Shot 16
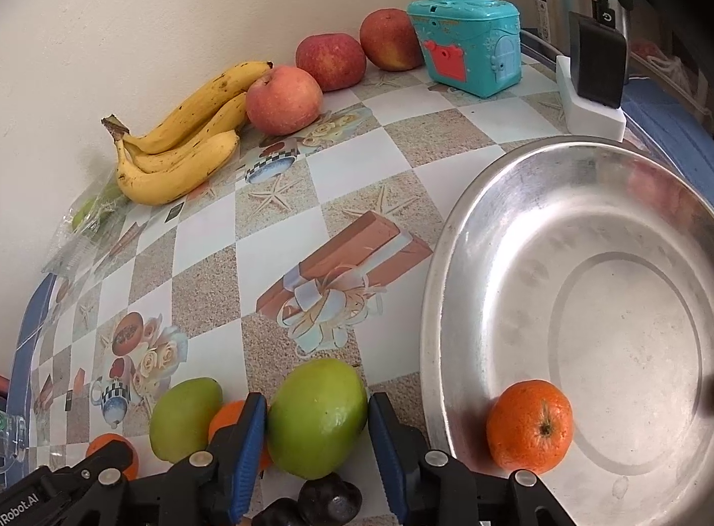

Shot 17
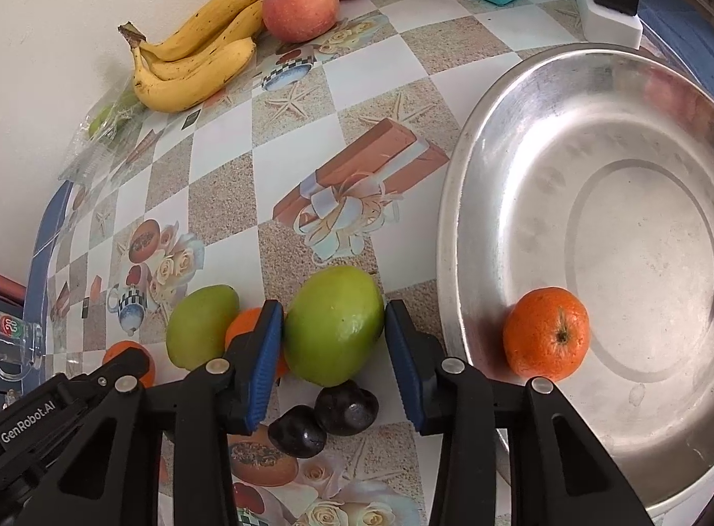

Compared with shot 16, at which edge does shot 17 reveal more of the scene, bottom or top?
bottom
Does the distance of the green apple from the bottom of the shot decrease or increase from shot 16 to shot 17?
increase
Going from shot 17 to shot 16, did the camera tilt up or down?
up
